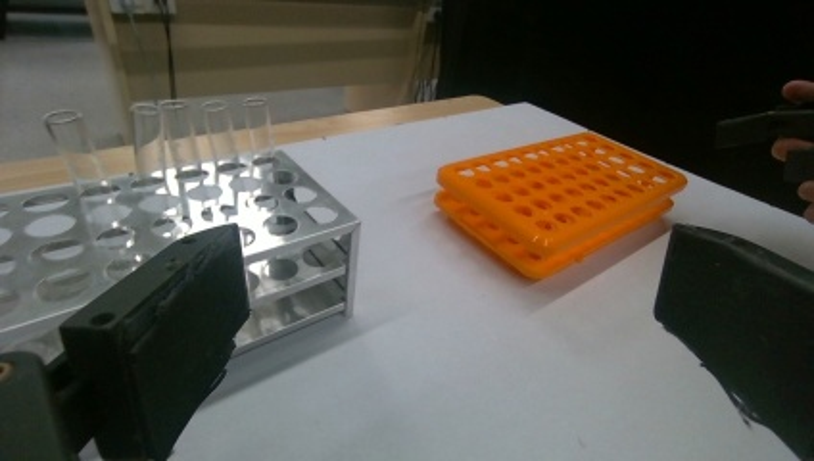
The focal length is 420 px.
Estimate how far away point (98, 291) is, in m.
0.169
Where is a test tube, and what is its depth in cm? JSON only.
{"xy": [64, 121], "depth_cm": 19.3}
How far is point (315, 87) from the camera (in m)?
1.734
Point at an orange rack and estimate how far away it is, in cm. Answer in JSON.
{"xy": [550, 196], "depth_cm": 34.9}
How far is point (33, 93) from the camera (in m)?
2.084
